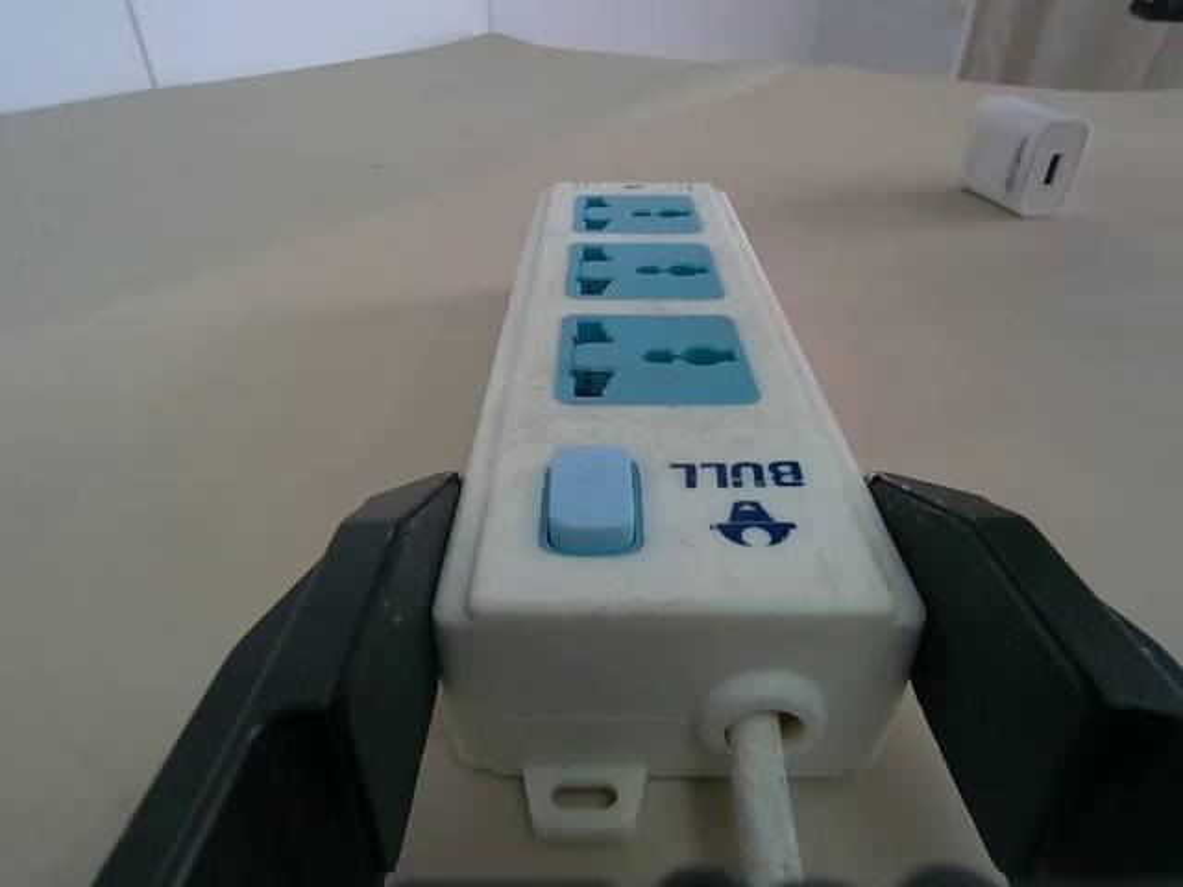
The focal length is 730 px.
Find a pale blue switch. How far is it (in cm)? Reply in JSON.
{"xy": [594, 494], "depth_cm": 9.0}
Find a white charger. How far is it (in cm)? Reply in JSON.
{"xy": [1024, 156], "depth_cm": 28.1}
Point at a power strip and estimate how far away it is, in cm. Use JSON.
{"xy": [671, 568], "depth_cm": 8.3}
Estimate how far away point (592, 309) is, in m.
0.143
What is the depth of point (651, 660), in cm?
8.2
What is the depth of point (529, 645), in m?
0.081
